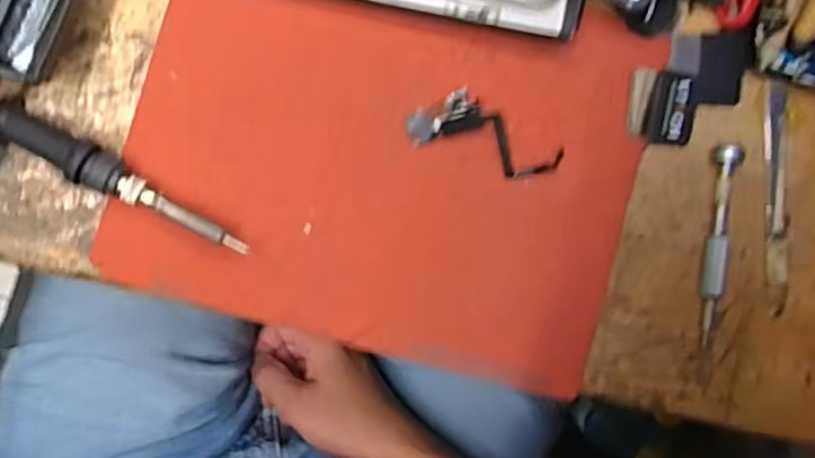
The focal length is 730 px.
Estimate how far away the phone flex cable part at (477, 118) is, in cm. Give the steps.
Edge pixels: (416, 110), (560, 164)
Physical size across the view ≈ 7.8 cm
Size in pixels = √((560 − 416)² + (164 − 110)²) = 154 px
Distance = focal length × physical size / size in pixels = 730 × 7.8 / 154 = 37.0 cm
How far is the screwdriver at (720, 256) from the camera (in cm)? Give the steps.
Edge pixels: (730, 143), (705, 371)
Physical size across the view ≈ 12.3 cm
Size in pixels = √((730 − 705)² + (371 − 143)²) = 229 px
Distance = focal length × physical size / size in pixels = 730 × 12.3 / 229 = 39.2 cm
